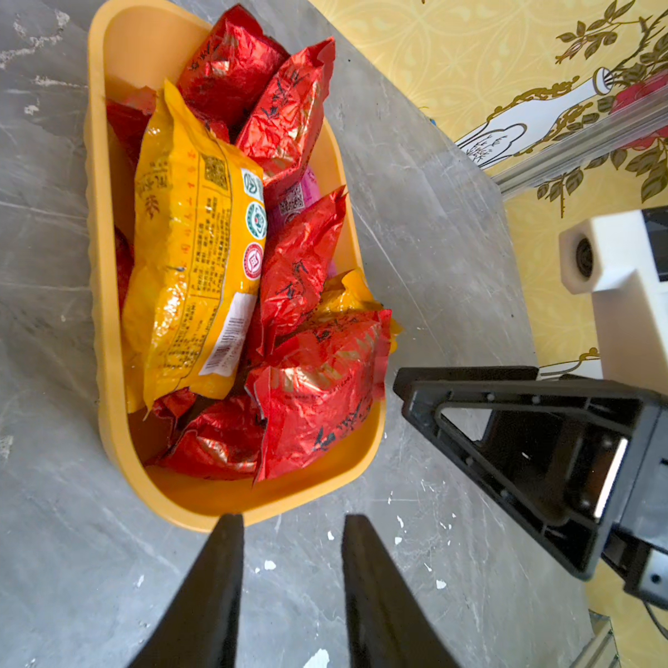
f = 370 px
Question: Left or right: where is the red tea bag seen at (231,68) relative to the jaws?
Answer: left

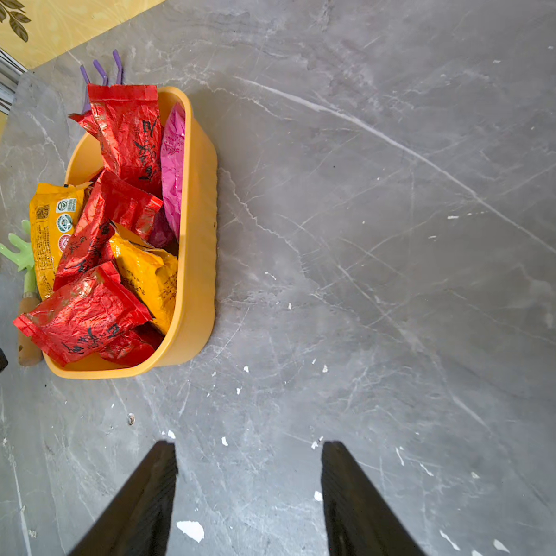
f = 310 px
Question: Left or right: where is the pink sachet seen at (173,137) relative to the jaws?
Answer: left

